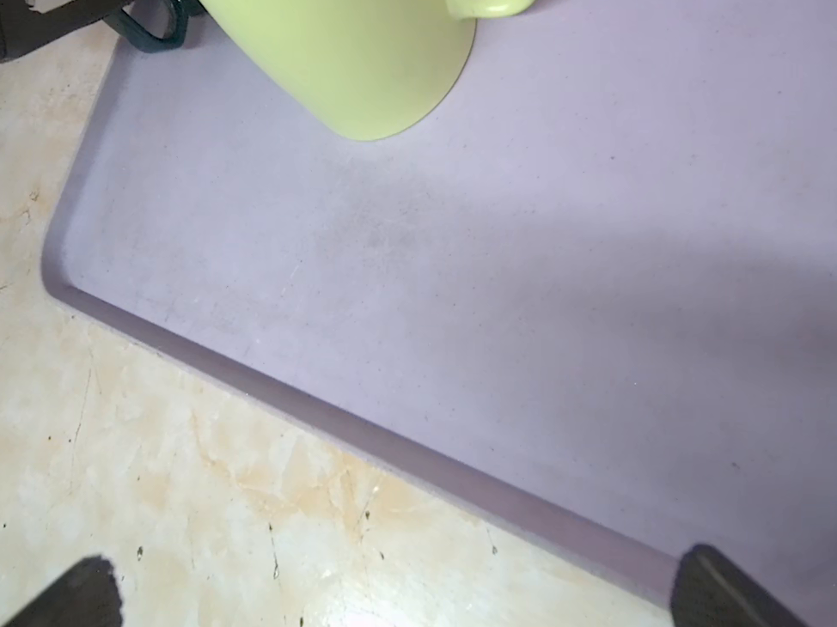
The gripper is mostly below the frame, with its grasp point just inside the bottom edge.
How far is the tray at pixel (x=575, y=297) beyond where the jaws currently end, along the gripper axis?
The tray at pixel (x=575, y=297): 9.8 cm.
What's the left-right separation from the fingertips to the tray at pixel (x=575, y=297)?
Maybe 5.6 cm right.
